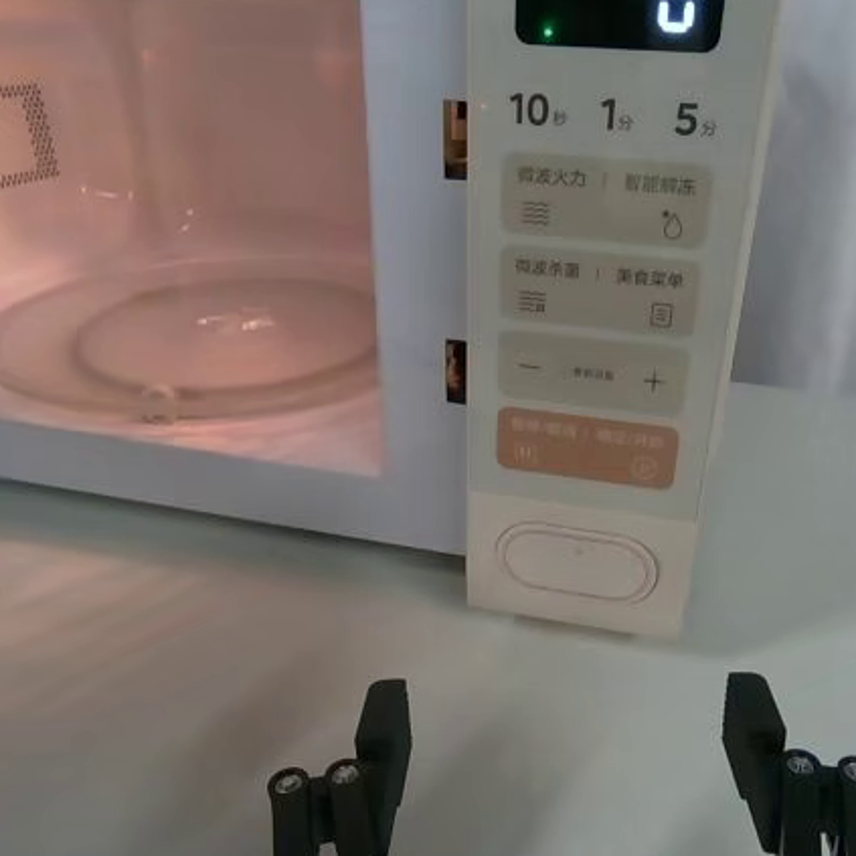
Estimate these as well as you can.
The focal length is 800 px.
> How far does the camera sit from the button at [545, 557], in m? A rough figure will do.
About 0.28 m
